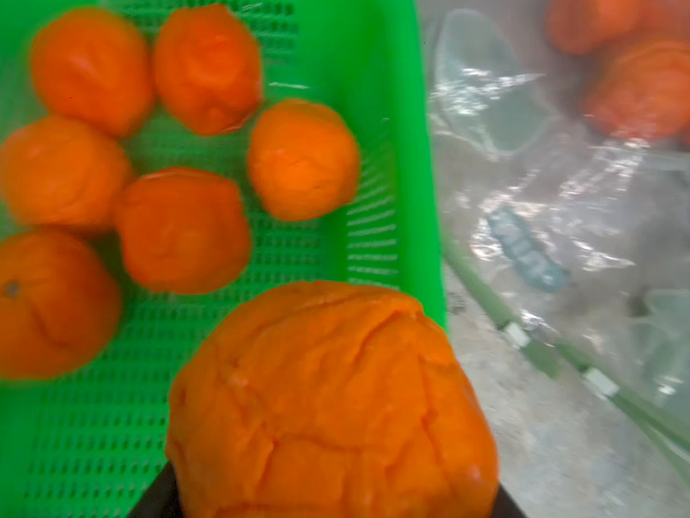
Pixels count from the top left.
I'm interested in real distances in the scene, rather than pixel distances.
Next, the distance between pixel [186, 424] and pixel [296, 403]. The distance separating pixel [186, 424] and pixel [296, 403] is roughly 2.2 centimetres.
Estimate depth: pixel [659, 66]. From the lens, pixel [659, 66] is about 28.4 centimetres away.
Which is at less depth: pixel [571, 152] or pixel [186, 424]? Pixel [571, 152] and pixel [186, 424] differ in depth, and the closer of them is pixel [186, 424].
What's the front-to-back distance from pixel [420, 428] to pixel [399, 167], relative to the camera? The range offset of pixel [399, 167] beyond pixel [420, 428] is 12.2 centimetres.
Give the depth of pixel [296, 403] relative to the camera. The range from the camera to pixel [296, 403] is 6.5 centimetres.
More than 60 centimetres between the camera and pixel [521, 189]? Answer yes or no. no
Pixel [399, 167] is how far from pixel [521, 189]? A string stretched from pixel [521, 189] to pixel [399, 167] would measure 15.1 centimetres.
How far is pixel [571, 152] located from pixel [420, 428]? Going straight from pixel [571, 152] to pixel [420, 428] covers 30.8 centimetres.
